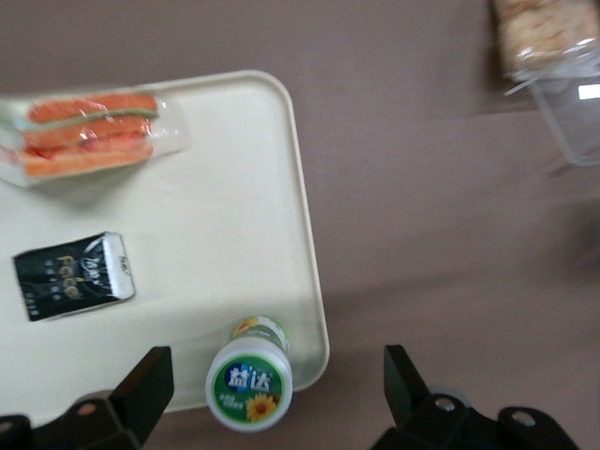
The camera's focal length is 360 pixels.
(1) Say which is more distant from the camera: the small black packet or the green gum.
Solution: small black packet
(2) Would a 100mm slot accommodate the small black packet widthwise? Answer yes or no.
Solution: yes
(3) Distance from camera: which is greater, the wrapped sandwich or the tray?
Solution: tray
